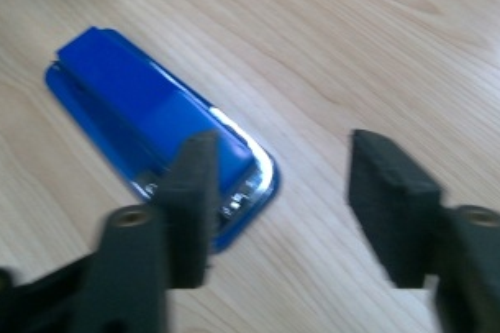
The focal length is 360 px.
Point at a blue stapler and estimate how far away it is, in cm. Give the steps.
Location: (138, 112)
Edges: (121, 175), (194, 91)
Size in pixels = √((194 - 121)² + (175 - 91)²) = 111 px
True size ≈ 5.3 cm
Depth = focal length · true size / size in pixels = 360 · 5.3 / 111 = 17.2 cm
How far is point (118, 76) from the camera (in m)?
0.179
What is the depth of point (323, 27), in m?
0.214
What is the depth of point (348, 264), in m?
0.162
